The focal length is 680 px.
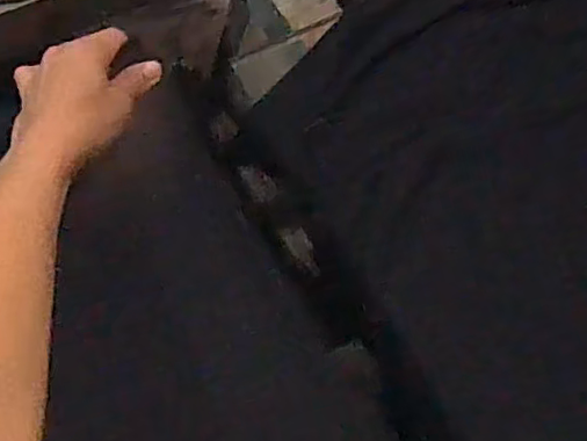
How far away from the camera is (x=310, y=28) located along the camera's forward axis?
0.568 metres

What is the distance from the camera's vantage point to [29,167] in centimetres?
40.4

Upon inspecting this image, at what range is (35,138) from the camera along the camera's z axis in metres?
0.419

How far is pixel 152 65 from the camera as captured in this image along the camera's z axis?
0.514 meters

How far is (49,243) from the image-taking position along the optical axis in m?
0.389
